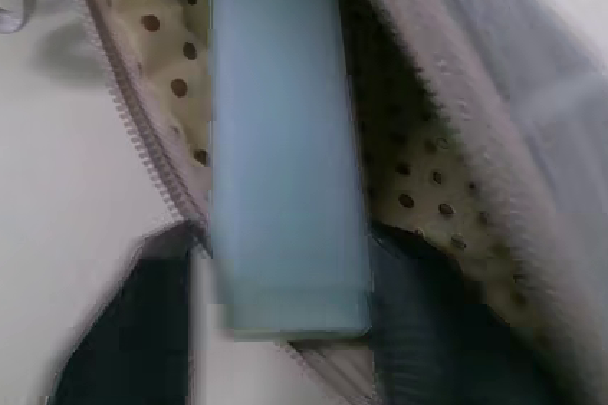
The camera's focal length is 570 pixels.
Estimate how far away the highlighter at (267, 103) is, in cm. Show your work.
Physical size ≈ 2.3 cm
Edge pixels: (212, 108), (349, 96)
Apparent size = √((349 - 212)² + (108 - 96)²) = 138 px
Depth = focal length · physical size / apparent size = 570 · 2.3 / 138 = 9.5 cm
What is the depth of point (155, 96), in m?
0.097
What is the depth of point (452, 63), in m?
0.068
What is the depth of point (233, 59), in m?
0.097
